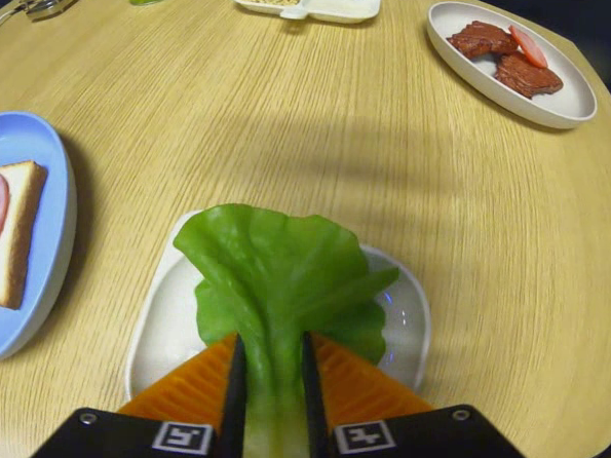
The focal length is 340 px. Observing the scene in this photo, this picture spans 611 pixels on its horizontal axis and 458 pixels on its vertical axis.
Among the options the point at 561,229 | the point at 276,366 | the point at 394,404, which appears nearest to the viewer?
the point at 394,404

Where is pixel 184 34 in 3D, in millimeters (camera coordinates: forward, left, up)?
(259, 115, 216)

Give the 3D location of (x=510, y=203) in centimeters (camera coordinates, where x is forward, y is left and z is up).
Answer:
(20.4, -14.4, 1.7)

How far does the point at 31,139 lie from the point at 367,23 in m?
0.328

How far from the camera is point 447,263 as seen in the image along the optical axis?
186 mm

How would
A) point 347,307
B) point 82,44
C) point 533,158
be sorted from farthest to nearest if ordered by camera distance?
point 82,44 > point 533,158 > point 347,307

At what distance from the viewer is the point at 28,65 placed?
24.1 centimetres

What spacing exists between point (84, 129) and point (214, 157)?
0.381 feet

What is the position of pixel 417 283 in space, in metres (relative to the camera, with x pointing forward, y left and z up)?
(0.168, -0.059, -0.034)

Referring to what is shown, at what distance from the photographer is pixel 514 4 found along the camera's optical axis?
0.371m

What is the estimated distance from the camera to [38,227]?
16.1cm

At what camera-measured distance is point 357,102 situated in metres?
0.229

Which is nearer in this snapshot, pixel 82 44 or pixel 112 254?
pixel 112 254

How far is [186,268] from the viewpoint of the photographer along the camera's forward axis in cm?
16.7

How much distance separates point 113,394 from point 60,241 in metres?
0.100

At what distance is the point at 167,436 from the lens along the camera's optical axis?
0.064 metres

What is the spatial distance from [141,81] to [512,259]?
32.0 centimetres

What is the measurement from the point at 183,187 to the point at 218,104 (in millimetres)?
81

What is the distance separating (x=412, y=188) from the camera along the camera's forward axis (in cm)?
20.3

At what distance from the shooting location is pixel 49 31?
27.2 centimetres

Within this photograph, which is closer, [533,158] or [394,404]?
[394,404]

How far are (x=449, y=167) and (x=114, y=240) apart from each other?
0.726ft

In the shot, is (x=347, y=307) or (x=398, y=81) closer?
(x=347, y=307)
